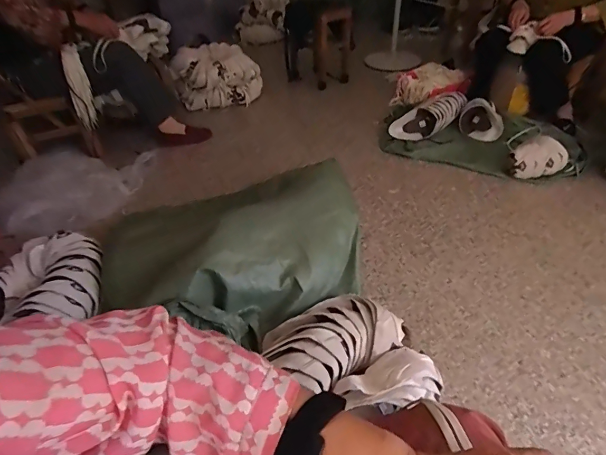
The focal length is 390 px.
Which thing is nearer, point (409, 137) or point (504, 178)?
point (504, 178)

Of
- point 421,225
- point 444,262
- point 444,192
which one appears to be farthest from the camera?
point 444,192

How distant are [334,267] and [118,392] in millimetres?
770

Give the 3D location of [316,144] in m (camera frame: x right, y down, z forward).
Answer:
(0.055, -0.338, 1.595)

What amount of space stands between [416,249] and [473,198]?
341 mm

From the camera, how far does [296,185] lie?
3.630 feet

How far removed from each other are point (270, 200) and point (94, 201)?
0.735 meters

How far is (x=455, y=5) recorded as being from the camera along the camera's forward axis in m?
2.471

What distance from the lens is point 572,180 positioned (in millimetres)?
1456

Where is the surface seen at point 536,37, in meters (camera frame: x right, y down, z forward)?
(0.928, -0.754, 1.564)

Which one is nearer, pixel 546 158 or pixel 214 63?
pixel 546 158

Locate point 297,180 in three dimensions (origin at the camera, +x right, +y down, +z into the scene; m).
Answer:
(-0.014, -0.136, 1.138)

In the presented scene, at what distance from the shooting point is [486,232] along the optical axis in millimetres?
1254

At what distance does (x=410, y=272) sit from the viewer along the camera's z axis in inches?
45.05

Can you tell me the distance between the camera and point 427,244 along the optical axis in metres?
1.225

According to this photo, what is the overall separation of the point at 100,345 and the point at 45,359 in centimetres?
3.3

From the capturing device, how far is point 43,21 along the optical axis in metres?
1.208

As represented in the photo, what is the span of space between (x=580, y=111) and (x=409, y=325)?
1558mm

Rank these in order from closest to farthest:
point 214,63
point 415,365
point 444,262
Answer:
point 415,365 < point 444,262 < point 214,63

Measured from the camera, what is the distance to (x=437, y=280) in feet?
3.664

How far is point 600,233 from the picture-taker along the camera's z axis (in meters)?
1.225

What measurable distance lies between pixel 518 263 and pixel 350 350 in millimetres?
654

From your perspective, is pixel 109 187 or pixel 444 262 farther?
pixel 109 187
